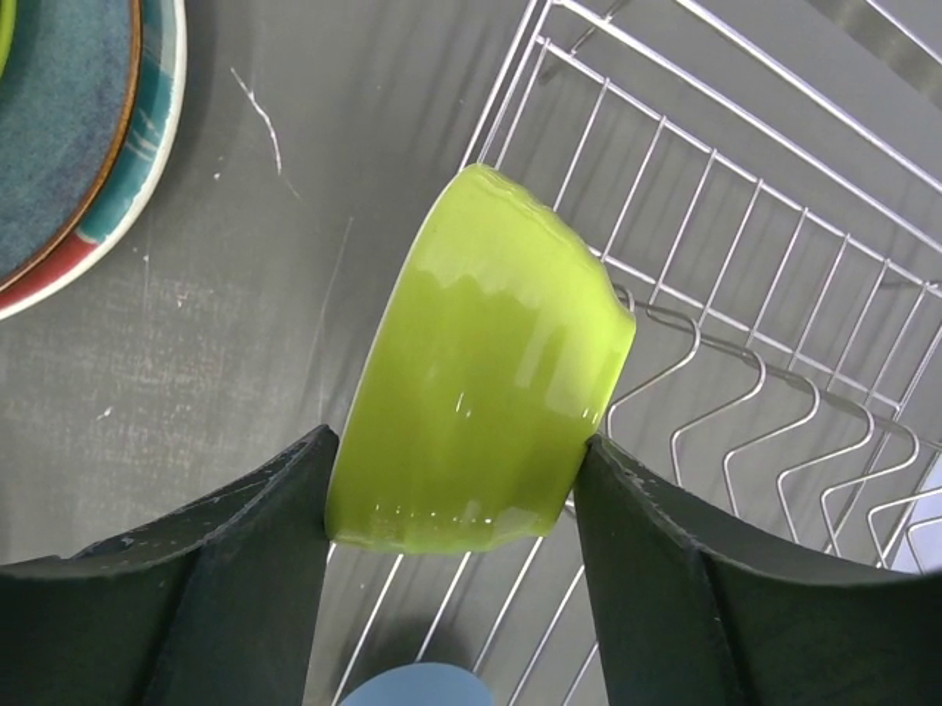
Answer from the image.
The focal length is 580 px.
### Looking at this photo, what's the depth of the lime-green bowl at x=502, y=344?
From the lens, the lime-green bowl at x=502, y=344 is about 11.8 cm away.

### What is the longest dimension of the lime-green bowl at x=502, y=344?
Physically, the lime-green bowl at x=502, y=344 is about 8.2 cm in length.

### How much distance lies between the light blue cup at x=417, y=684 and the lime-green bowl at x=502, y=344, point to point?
The light blue cup at x=417, y=684 and the lime-green bowl at x=502, y=344 sit about 20.8 cm from each other.

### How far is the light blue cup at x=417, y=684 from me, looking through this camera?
From the viewpoint of this photo, the light blue cup at x=417, y=684 is 25.8 cm away.

